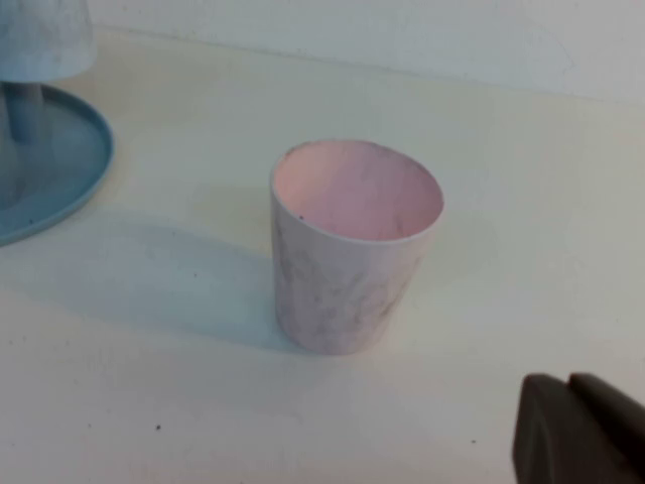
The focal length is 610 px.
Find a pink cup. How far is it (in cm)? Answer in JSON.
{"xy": [357, 206], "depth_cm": 31.6}
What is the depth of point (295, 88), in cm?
50.0
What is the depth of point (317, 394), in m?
0.291
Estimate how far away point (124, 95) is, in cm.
44.6
